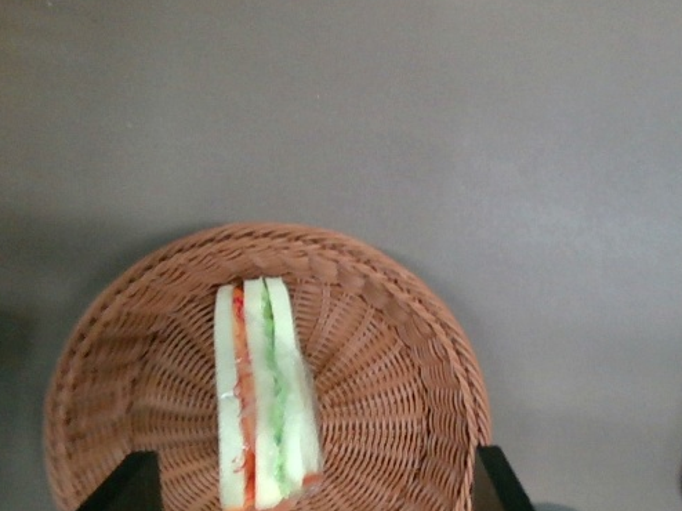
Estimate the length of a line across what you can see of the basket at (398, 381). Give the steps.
True span ≈ 28.9 cm
Opposite edges: (46, 413), (488, 413)
Span in the image = 488 - 46 = 442 px
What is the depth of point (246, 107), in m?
0.381
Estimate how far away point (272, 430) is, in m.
0.298
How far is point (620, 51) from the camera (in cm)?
39.3
